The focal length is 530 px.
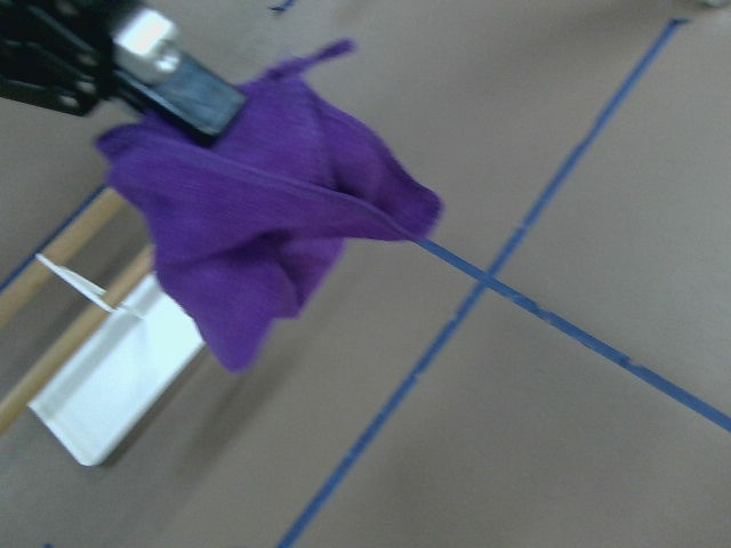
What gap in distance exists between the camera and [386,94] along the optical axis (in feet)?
1.843

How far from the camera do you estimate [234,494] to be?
424 millimetres

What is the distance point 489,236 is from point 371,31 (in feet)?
0.963

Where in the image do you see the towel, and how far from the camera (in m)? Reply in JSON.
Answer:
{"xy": [264, 218], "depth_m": 0.224}

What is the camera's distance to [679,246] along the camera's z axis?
44.5 centimetres

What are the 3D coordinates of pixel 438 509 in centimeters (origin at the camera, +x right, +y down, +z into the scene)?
(5.3, 17.8, 39.6)

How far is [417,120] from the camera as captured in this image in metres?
0.542

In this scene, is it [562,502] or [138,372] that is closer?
[562,502]

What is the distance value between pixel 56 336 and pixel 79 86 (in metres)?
0.366

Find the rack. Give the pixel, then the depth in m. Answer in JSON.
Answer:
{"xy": [110, 377], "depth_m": 0.485}

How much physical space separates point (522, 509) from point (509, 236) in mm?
224

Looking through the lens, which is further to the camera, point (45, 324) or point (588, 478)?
point (45, 324)

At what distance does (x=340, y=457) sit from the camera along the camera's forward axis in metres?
0.422

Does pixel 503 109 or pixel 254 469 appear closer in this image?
pixel 254 469

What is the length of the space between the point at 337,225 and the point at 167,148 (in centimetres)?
7.7

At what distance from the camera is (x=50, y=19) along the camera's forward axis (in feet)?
0.684

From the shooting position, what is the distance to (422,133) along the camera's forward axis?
53.5 cm

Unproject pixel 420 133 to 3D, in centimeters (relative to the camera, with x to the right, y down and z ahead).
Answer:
(5.5, -14.1, 53.5)

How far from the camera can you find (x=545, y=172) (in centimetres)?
49.3
